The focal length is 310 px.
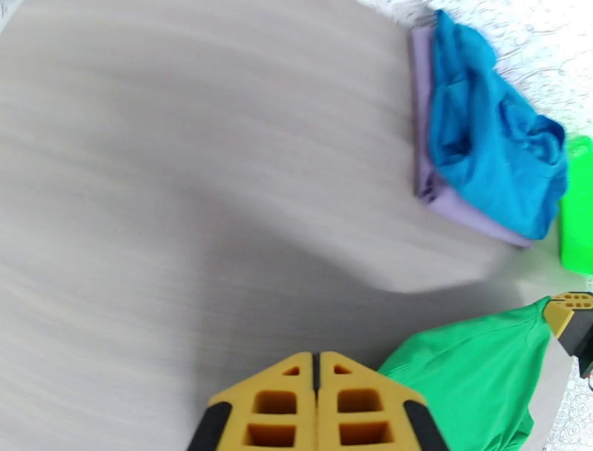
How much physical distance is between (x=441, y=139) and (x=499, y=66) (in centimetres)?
20.5

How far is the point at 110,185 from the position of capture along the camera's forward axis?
0.497 feet

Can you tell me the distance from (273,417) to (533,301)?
1.516ft

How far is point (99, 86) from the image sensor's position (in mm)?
150

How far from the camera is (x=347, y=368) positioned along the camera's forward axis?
7.8 centimetres

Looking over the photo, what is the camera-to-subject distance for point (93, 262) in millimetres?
143

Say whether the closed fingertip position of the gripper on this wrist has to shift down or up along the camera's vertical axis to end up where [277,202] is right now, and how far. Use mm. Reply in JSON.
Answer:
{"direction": "up", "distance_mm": 59}

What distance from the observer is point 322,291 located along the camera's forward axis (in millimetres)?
204

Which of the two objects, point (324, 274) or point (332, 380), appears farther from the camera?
point (324, 274)

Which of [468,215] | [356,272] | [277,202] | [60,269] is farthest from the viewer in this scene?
[468,215]

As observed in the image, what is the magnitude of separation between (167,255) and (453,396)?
0.28 metres

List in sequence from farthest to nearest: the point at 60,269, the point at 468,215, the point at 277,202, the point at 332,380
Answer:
1. the point at 468,215
2. the point at 277,202
3. the point at 60,269
4. the point at 332,380

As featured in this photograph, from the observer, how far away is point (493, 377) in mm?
272

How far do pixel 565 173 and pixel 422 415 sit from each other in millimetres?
387

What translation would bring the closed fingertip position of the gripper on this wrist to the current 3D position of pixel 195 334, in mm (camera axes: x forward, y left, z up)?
(74, 68, -19)

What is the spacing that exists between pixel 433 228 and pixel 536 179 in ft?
0.46

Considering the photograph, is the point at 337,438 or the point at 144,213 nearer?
the point at 337,438

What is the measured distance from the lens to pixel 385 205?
23.5cm

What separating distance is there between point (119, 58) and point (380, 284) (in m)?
0.25

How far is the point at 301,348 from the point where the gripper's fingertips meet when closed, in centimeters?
10.9

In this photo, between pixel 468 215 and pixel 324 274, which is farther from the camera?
pixel 468 215

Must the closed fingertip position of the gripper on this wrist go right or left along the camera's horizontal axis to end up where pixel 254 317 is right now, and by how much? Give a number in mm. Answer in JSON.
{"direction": "left", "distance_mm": 34}

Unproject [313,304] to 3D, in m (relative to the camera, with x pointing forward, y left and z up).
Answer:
(0.200, -0.004, -0.055)

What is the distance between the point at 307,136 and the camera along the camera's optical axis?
0.695ft

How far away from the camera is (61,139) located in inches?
5.40

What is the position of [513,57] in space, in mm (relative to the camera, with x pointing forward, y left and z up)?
(275, -255, 200)

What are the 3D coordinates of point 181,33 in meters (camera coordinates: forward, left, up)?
(0.177, 0.090, 0.133)
